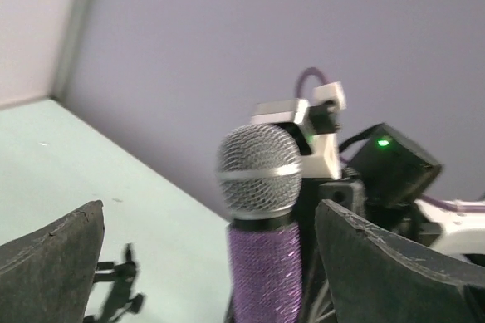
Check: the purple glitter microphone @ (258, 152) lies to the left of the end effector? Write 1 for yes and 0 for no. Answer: 0
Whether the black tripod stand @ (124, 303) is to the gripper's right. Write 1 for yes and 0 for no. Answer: 0
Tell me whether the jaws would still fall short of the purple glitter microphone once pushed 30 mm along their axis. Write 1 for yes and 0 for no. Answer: 1
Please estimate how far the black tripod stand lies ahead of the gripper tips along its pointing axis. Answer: about 48 mm
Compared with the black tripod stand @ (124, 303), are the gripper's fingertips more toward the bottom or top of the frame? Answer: top
